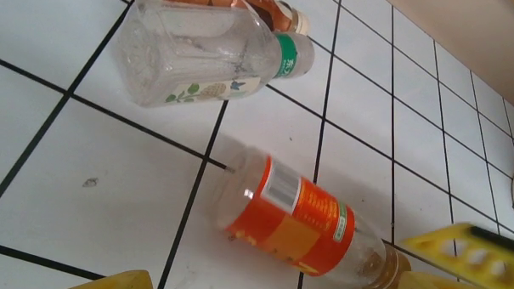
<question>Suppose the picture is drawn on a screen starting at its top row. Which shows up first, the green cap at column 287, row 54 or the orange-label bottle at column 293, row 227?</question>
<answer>the green cap</answer>
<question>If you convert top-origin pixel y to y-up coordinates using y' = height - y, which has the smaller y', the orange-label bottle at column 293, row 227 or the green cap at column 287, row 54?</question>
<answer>the orange-label bottle</answer>
